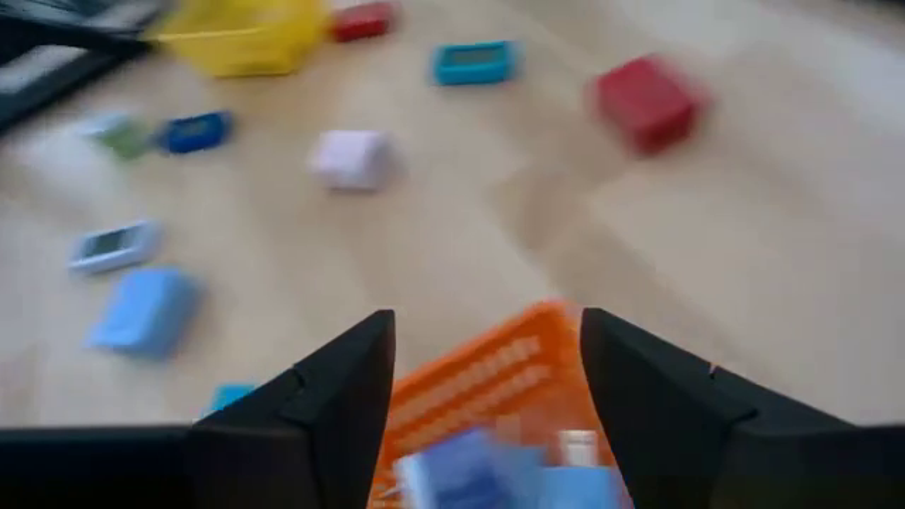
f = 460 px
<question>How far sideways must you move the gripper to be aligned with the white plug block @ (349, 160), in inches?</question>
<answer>left by 3.2 in</answer>
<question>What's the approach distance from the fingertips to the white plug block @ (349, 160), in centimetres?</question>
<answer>22.7 cm</answer>
